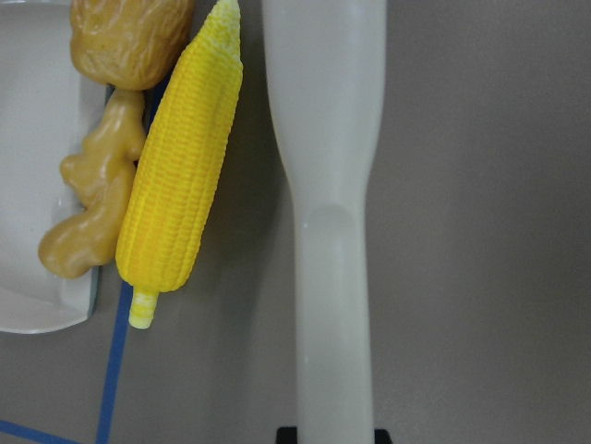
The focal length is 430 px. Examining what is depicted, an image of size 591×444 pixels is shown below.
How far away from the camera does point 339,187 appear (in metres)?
0.132

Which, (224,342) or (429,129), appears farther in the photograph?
(224,342)

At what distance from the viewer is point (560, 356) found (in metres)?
0.284

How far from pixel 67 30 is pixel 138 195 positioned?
129 millimetres

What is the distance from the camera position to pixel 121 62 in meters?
0.249

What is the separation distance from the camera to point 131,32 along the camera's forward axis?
0.803 ft

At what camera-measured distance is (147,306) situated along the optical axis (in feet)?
0.895

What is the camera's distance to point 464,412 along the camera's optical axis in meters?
0.296

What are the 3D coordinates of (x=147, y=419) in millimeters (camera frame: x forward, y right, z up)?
(322, -113, -150)

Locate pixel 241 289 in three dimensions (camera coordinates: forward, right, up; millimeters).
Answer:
(299, -39, -48)

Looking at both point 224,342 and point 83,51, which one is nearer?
point 83,51

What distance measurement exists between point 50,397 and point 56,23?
27.3 centimetres

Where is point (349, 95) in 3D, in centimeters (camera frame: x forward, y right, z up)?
(12.9, 1.6, 3.8)

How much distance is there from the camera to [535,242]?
274mm

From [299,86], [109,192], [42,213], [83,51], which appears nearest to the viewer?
[299,86]

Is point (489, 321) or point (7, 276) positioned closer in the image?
point (489, 321)

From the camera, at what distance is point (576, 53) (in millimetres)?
255

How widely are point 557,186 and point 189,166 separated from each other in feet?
0.744

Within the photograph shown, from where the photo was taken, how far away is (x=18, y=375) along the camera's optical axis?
32.9 cm

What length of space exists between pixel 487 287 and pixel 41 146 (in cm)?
31.9

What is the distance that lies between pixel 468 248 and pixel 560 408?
12.9 cm

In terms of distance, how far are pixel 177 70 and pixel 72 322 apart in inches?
7.72

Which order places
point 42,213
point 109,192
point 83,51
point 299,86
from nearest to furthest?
point 299,86 < point 83,51 < point 109,192 < point 42,213
